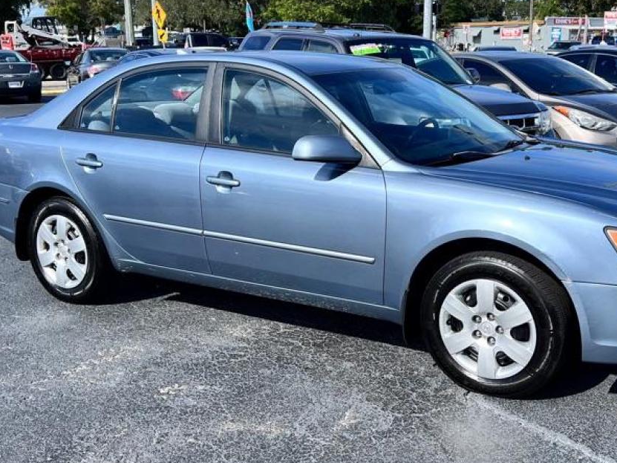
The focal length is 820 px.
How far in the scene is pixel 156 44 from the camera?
3564cm

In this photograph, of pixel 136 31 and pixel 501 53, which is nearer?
pixel 501 53

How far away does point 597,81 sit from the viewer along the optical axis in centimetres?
1021

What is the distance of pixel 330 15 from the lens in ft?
232

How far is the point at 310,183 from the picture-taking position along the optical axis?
4183 millimetres

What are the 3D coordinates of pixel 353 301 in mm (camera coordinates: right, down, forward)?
(233, 356, 4179)

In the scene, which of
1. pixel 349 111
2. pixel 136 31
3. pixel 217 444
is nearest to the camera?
pixel 217 444

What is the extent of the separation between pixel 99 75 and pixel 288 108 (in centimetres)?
172

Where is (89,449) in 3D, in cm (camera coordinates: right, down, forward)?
(-92, 92, 353)

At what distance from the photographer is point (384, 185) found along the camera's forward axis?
157 inches

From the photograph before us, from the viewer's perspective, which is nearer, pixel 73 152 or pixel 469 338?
pixel 469 338

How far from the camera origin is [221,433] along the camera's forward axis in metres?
3.62

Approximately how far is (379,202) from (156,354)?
1.54 m

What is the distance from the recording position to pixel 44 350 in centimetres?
468

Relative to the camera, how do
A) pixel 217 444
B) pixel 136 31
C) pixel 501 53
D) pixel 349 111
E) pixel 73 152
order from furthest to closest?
1. pixel 136 31
2. pixel 501 53
3. pixel 73 152
4. pixel 349 111
5. pixel 217 444

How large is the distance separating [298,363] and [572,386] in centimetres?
141

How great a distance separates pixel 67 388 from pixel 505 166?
2.46m

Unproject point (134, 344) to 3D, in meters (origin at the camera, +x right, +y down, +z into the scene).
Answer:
(-0.98, 0.64, 4.70)

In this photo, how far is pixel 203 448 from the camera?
11.5 ft

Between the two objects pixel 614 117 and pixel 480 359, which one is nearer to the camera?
pixel 480 359

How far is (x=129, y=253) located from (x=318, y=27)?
804 cm

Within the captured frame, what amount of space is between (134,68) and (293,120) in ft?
4.21

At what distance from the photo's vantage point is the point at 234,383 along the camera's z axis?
13.5ft
